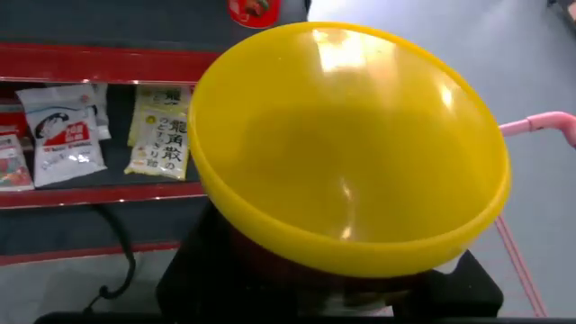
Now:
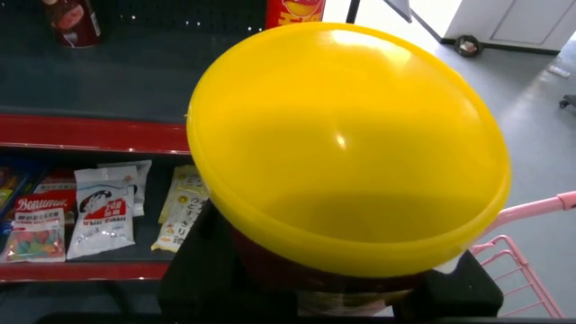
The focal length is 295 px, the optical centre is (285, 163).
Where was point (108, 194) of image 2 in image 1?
[65, 117]
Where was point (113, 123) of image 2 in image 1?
[49, 49]
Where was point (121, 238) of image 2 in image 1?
[91, 164]
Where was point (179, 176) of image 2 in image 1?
[143, 93]
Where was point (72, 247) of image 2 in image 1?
[38, 175]
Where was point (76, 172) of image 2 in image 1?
[18, 92]
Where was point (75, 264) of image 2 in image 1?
[46, 191]
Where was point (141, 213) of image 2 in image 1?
[108, 136]
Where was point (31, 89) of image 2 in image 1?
out of view
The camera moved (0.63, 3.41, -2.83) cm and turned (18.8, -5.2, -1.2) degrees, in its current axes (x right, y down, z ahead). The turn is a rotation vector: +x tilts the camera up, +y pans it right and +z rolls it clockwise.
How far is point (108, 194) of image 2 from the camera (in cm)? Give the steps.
Match in image 1: (65, 117)
Lens distortion: small
With the camera's turn undone = (65, 117) rotated by (-18.8, 5.2, 1.2) degrees = (104, 210)
Shift in y = 210 − 194 = 16 px
Pixels from centre = 210 − 163 = 47 px
Depth = (focal length × move down − pixels from centre × move ahead) ÷ shift = (295 × 3.41 − 47 × (-2.83)) ÷ 16 = (1005.95 − (-133.01)) ÷ 16 = 1138.96 ÷ 16 = 71.2 cm
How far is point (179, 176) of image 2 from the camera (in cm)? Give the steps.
Match in image 1: (143, 93)
Lens distortion: small
With the camera's turn undone = (143, 93) rotated by (-18.8, 5.2, 1.2) degrees = (178, 189)
Shift in y = 189 − 176 = 13 px
Pixels from centre = 189 − 163 = 26 px
Depth = (focal length × move down − pixels from centre × move ahead) ÷ shift = (295 × 3.41 − 26 × (-2.83)) ÷ 13 = (1005.95 − (-73.58)) ÷ 13 = 1079.53 ÷ 13 = 83.0 cm
